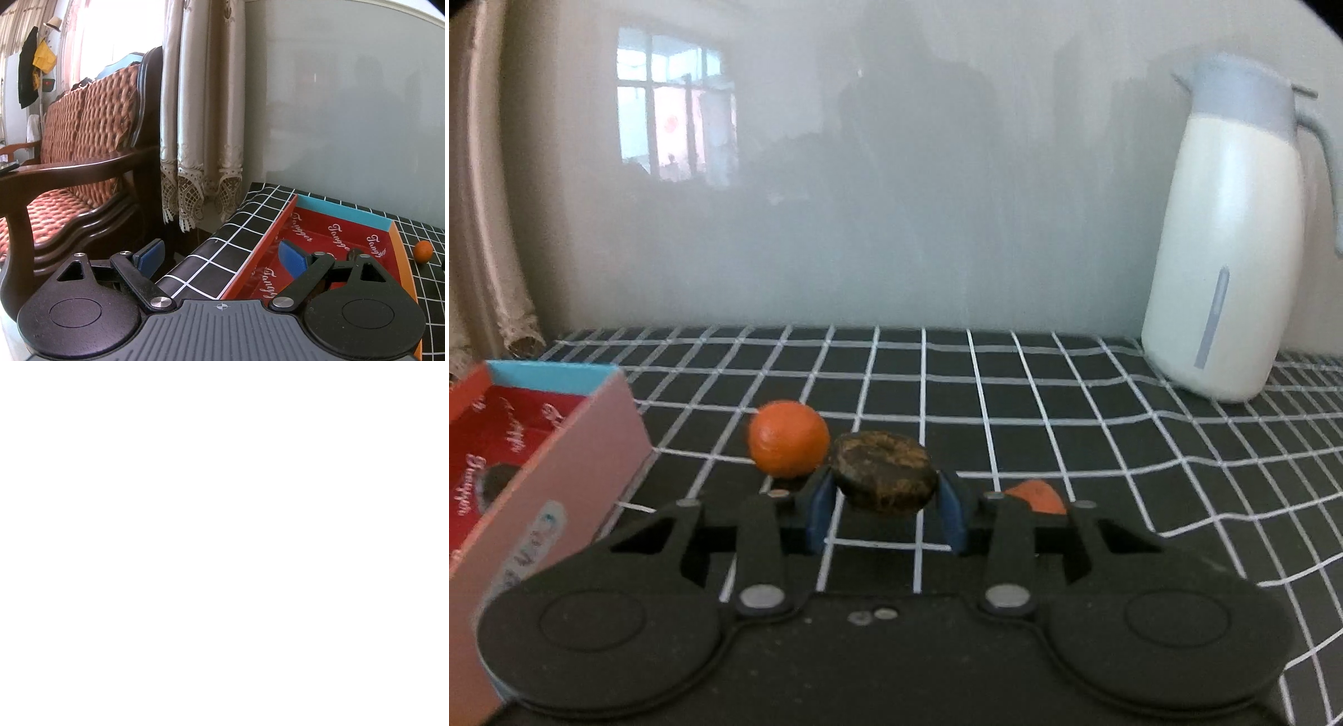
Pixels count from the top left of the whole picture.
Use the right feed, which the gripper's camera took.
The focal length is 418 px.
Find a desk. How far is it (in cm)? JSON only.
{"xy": [1008, 392], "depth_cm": 27.4}
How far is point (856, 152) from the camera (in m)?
0.314
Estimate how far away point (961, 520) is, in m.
0.091
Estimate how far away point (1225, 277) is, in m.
0.211
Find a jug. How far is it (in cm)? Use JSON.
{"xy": [1225, 246], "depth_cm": 20.4}
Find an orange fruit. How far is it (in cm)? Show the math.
Pixel: (788, 438)
Edge pixels: (785, 478), (792, 400)
Apparent span = √((792 - 785)² + (478 - 400)²) = 78 px
Real span ≈ 3.9 cm
Depth = focal length × real span / apparent span = 418 × 3.9 / 78 = 20.9 cm
